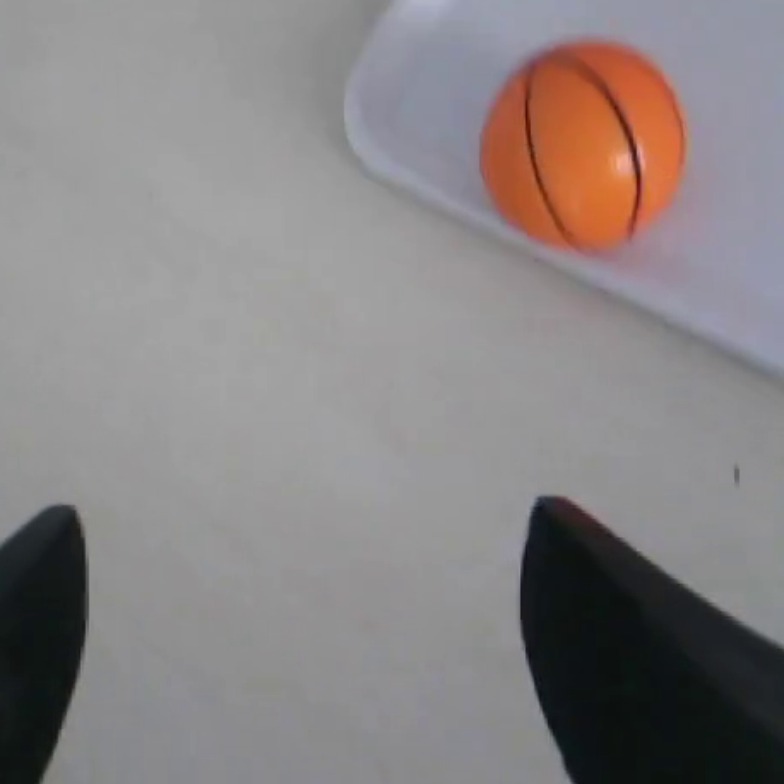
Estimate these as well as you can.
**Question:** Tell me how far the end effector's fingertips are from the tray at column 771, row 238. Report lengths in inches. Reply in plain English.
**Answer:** Straight-line range from the fingertips to the tray at column 771, row 238: 8.4 inches.

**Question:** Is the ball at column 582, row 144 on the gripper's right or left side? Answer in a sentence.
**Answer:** With the gripper as reference, the ball at column 582, row 144 sits to the right.

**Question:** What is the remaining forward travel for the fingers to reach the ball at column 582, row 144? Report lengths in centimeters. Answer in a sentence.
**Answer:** Along the tool axis, the ball at column 582, row 144 sits beyond the tool tip by 14.0 centimeters.

